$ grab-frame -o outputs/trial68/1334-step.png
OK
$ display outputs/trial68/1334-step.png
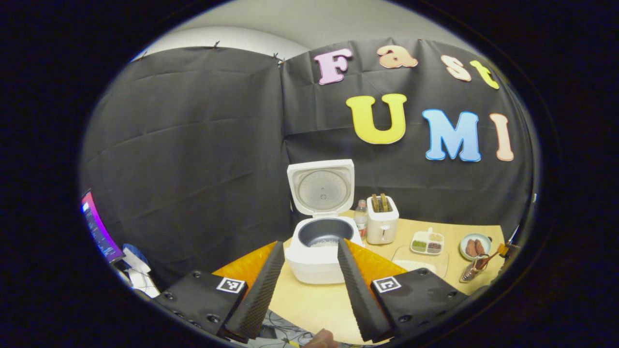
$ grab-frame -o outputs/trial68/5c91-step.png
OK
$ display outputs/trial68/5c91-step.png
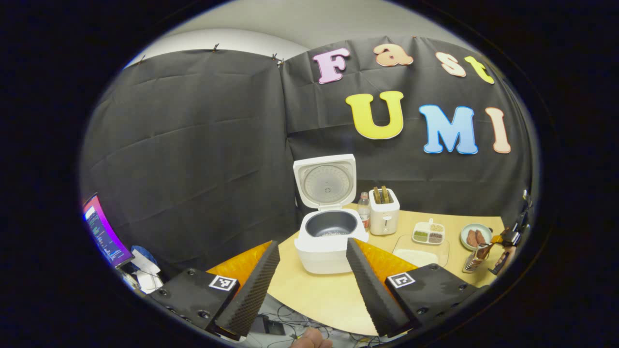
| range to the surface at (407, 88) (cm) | 61 |
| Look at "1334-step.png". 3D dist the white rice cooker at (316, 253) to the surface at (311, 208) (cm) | 27 |
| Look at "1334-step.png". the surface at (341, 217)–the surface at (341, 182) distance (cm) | 18 |
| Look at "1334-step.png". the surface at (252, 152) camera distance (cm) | 95 |
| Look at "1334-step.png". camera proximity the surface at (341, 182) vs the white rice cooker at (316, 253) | white rice cooker at (316, 253) |
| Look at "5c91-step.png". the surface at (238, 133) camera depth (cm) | 88 |
